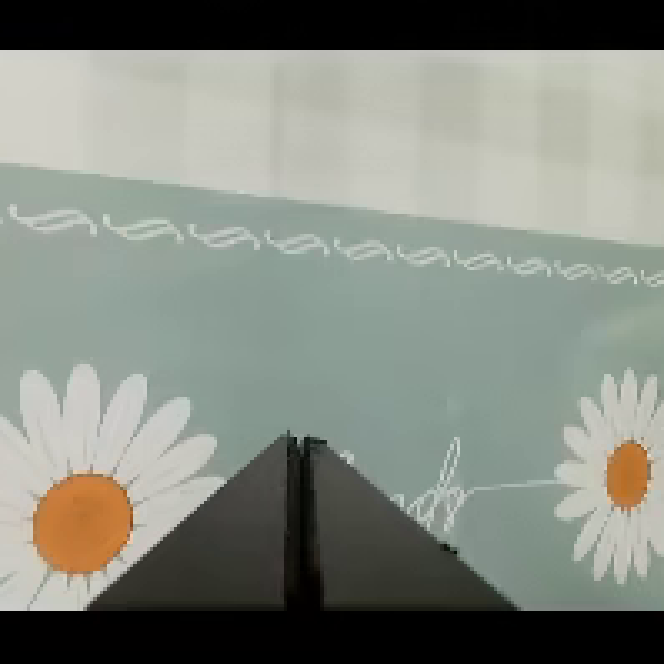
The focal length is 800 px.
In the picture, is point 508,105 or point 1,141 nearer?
point 1,141

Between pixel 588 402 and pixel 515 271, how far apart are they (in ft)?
0.297

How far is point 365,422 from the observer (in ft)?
1.220

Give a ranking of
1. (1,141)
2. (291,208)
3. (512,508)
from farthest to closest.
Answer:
1. (512,508)
2. (291,208)
3. (1,141)

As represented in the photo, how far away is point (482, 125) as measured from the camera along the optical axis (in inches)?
16.08

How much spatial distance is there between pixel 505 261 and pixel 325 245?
109 mm

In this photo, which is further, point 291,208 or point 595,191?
point 595,191

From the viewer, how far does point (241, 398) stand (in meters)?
0.339

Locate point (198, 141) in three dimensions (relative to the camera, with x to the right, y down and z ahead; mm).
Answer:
(-55, -78, 328)

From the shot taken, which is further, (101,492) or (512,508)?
(512,508)

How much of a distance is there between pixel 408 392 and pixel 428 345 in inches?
1.00

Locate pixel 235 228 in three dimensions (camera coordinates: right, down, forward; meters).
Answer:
(-0.041, -0.044, 0.337)

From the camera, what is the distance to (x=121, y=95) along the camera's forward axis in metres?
0.311

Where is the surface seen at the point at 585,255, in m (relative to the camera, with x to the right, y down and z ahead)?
(0.141, -0.043, 0.451)

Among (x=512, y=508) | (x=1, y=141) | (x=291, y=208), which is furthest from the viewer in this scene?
(x=512, y=508)

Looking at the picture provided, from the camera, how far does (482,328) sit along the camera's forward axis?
0.410m

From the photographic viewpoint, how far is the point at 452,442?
0.399 metres

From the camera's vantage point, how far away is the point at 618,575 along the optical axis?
0.464 meters

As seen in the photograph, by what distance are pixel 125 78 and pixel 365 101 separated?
0.113 m

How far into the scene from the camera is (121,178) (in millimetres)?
311

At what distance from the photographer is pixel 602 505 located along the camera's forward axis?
457 mm

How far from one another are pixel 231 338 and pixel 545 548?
21.7 centimetres

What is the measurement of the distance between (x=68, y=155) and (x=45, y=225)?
0.092 ft
